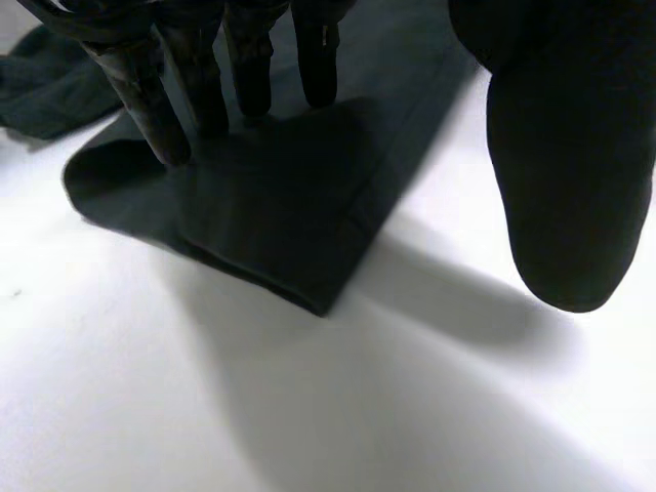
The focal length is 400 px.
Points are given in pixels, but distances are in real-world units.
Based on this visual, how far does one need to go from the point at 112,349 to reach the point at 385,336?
0.167 meters

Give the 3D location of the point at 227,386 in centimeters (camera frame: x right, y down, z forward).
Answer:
(-5.7, 7.7, 22.4)

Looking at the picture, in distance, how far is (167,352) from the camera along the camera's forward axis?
0.789 feet

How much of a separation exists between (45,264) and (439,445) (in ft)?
0.954

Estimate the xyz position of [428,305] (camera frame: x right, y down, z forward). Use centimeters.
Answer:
(5.8, 3.3, 23.4)

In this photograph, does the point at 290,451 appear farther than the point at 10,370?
No

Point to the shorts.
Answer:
(278,205)

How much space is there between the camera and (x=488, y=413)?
0.195m

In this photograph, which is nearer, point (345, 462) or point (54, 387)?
point (345, 462)

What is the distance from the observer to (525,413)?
0.633 ft

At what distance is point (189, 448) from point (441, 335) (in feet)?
0.480

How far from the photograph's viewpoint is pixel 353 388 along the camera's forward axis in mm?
212

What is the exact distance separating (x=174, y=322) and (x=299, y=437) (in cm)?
10.8

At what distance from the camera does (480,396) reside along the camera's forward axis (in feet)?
0.658

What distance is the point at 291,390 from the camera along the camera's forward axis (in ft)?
0.714

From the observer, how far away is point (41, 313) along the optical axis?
267mm

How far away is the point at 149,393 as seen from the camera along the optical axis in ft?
0.744
